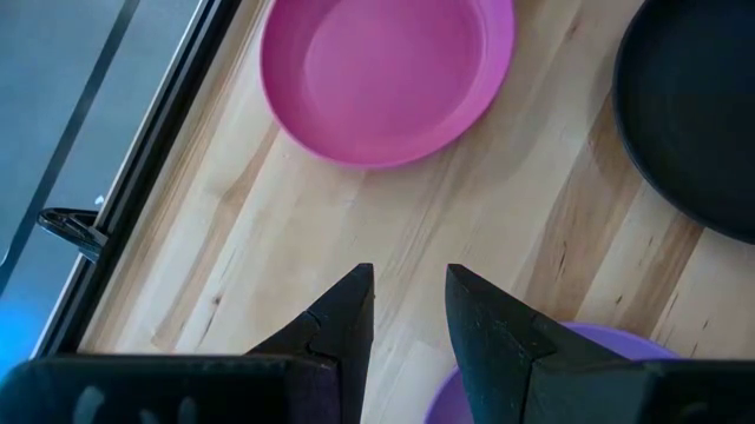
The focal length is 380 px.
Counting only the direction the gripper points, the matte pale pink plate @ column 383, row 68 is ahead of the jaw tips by 0.230 metres.
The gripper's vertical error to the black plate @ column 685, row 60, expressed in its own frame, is 0.066 metres up.
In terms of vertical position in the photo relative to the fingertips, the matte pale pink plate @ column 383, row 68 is further up.
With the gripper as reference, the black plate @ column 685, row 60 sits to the right.
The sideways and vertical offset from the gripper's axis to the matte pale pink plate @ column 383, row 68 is 0.008 metres left and 0.062 metres up.
